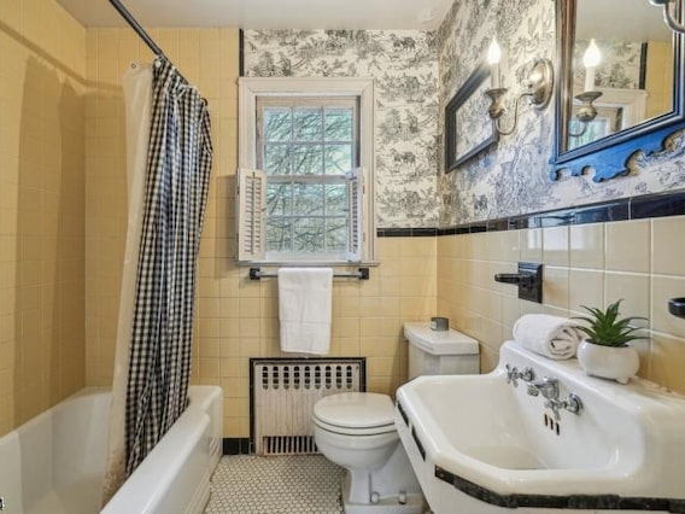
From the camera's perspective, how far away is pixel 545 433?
972 millimetres

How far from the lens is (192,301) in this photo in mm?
1698

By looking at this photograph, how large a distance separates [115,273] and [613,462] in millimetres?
2233

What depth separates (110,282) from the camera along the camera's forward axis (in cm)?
202

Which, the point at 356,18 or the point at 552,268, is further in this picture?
the point at 356,18

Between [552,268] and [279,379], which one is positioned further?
[279,379]

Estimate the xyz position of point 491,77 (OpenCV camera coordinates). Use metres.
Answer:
(0.58, -0.70, 1.48)

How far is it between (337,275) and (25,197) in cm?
151

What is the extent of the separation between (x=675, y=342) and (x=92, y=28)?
2832 millimetres

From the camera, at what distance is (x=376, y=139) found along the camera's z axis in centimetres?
213

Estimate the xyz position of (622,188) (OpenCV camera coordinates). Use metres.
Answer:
(0.66, -0.16, 0.90)

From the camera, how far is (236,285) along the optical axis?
6.84ft

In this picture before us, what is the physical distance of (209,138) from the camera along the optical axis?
192 cm

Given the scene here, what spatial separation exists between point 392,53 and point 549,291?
163cm

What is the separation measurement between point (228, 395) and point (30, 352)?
96cm

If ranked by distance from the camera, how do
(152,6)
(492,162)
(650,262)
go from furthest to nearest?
(152,6) > (492,162) > (650,262)

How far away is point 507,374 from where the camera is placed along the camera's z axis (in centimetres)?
116

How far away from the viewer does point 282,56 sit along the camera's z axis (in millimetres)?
2093

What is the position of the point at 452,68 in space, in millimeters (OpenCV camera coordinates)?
(564, -971, 1930)

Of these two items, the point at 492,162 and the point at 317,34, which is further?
the point at 317,34

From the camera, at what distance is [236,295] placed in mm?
2085

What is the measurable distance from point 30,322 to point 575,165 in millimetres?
2186

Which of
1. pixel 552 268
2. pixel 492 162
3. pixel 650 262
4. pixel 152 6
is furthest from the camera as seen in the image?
pixel 152 6
